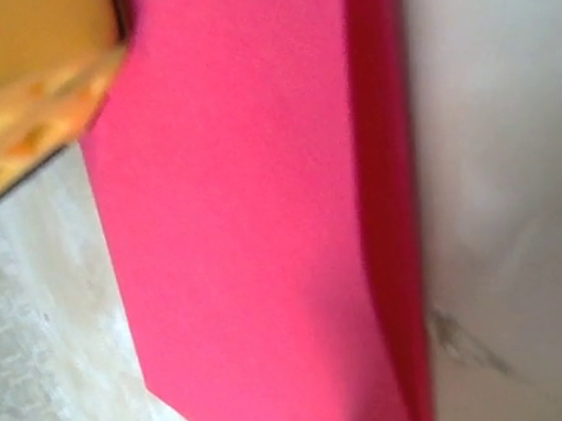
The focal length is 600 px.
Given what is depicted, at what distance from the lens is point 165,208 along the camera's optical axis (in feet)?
0.373

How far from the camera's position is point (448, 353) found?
6.9 cm

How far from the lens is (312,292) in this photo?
8.5 centimetres

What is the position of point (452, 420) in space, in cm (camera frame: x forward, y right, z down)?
(7.1, 2.1, 2.6)

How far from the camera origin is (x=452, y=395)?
0.070m

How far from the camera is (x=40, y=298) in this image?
213 millimetres

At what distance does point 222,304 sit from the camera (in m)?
0.108

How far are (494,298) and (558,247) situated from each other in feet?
0.033

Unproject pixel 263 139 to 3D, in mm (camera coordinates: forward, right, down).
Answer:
(84, -2, -10)

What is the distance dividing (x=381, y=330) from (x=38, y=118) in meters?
0.070

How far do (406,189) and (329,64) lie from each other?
17 millimetres

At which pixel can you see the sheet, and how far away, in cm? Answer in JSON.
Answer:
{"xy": [257, 229], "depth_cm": 9.2}

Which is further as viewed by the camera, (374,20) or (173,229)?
(173,229)

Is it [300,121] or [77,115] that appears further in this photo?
[77,115]

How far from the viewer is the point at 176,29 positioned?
0.307 ft

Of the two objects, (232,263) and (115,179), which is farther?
(115,179)

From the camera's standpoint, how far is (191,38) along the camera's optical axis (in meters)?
0.091
